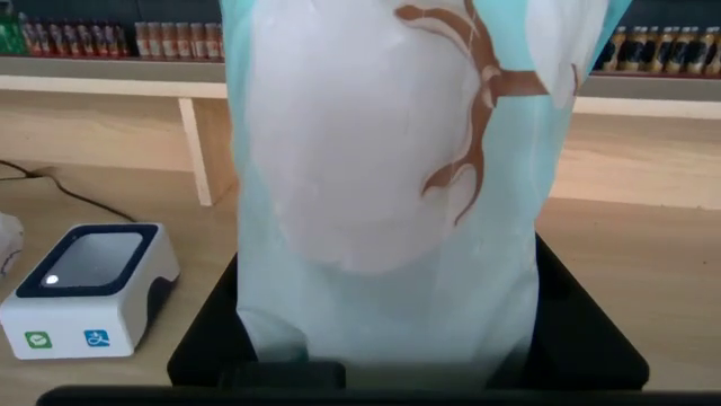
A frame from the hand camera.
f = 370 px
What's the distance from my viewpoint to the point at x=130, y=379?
29.2 cm
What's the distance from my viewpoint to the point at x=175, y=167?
56.4 cm
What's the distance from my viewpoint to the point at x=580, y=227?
45.0 cm
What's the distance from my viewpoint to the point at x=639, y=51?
151.1 cm
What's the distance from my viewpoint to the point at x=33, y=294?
28.1 cm
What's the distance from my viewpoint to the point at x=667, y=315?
34.2 cm
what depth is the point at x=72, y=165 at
58.7 cm
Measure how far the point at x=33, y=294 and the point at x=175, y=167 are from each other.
31.2 cm
